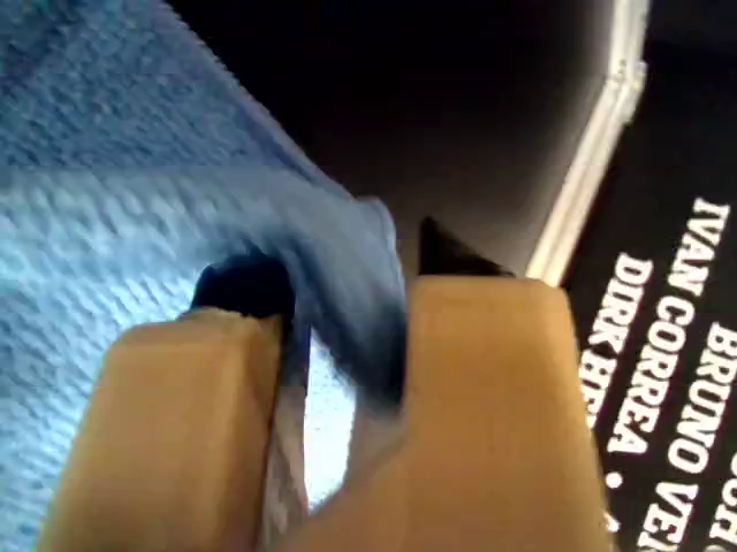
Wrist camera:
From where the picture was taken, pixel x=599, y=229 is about 22.0 in away.
